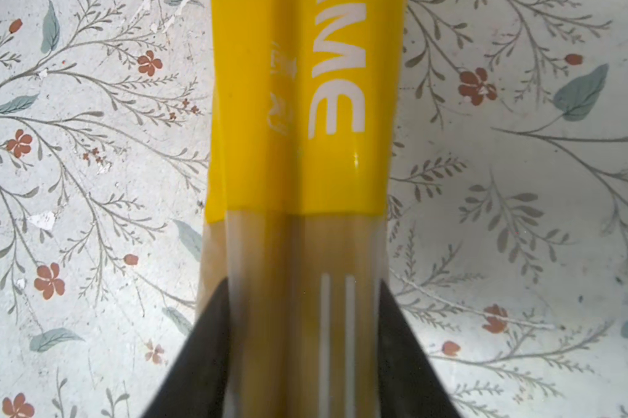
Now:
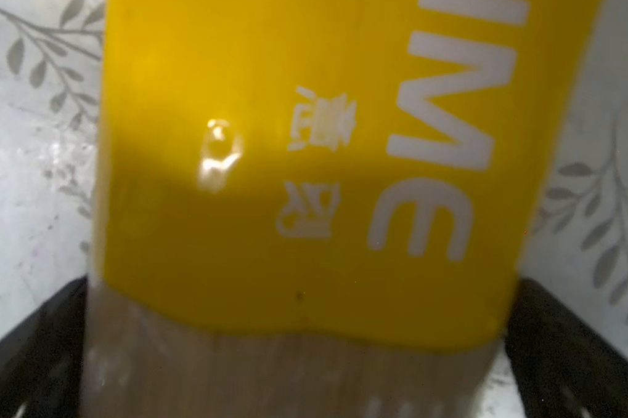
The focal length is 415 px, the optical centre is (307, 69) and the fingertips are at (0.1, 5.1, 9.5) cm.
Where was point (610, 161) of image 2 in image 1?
[492, 184]
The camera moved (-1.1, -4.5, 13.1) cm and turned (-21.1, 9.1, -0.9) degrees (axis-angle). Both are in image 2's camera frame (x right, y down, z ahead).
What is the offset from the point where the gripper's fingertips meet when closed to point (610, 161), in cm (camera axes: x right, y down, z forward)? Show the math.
Same point in image 1: (492, 184)
Lens distortion: small
With the camera's turn undone = (492, 184) rotated by (21.1, -9.1, 0.9) degrees = (412, 28)
Disparity in x = 412 - 610 = -198 px
Pixels from centre = 412 - 307 = 105 px
Depth = (focal length × move right - pixels from centre × move ahead) / disparity = (415 × (-1.1) - 105 × 13.1) / (-198) = (-456.5 - 1375.5) / (-198) = -1832 / (-198) = 9.3 cm
Right of the camera ≈ 6.8 cm
Down from the camera ≈ 1.9 cm
From the fingertips = (right, down, depth) - fingertips = (6.8, 1.9, 9.3) - (0.1, 5.1, 9.5) = (6.7, -3.2, -0.2) cm
Between the fingers? no
